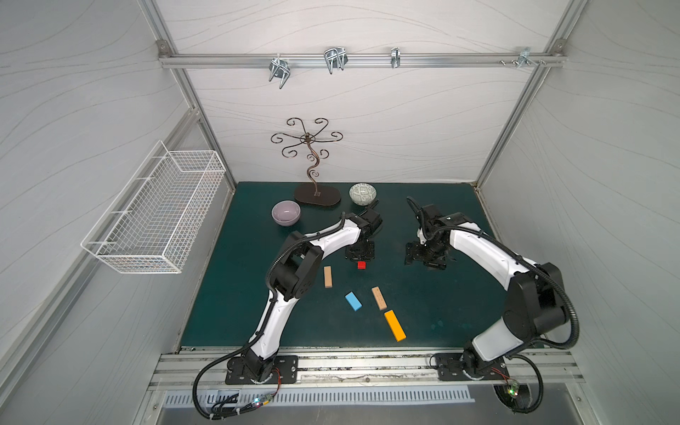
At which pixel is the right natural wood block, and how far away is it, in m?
(381, 305), 0.864 m
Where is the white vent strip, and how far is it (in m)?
(283, 396), 0.713 m
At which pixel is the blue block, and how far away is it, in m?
(354, 302), 0.872 m
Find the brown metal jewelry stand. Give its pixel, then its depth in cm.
(327, 195), 117.9 cm
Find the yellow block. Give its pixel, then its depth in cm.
(399, 334), 80.8 cm
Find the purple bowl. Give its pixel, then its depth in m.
(286, 212), 1.091 m
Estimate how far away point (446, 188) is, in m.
1.247
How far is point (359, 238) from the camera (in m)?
0.731
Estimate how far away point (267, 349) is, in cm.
62.9
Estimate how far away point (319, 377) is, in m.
0.739
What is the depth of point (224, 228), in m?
1.092
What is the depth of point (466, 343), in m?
0.685
